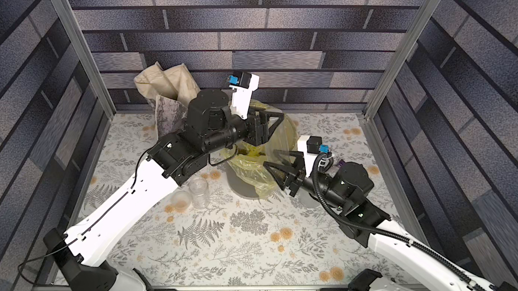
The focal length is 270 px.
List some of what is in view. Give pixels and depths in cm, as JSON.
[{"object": "small clear bean jar", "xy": [201, 198], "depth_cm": 93.9}]
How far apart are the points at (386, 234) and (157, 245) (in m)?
0.654
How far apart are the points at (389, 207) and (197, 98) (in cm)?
84.8
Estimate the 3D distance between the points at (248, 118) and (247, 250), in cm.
50.6
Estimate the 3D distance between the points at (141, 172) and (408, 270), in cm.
51.8
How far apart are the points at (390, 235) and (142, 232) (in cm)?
70.8
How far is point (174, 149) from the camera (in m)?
0.464
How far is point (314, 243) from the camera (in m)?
0.864
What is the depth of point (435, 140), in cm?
87.2
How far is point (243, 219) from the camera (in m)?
0.916
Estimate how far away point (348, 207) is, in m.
0.567
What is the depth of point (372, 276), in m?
0.672
